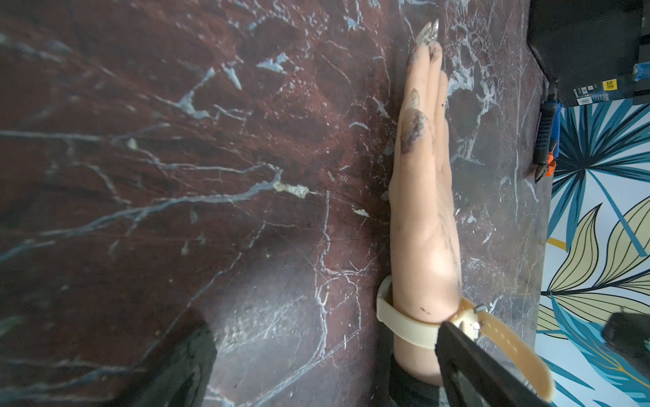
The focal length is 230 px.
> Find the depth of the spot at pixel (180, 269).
0.090 m.
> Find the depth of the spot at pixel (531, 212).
0.435 m.
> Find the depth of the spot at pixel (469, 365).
0.073 m.
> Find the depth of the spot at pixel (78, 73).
0.070 m.
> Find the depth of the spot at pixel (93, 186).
0.074 m.
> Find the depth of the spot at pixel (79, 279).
0.073 m.
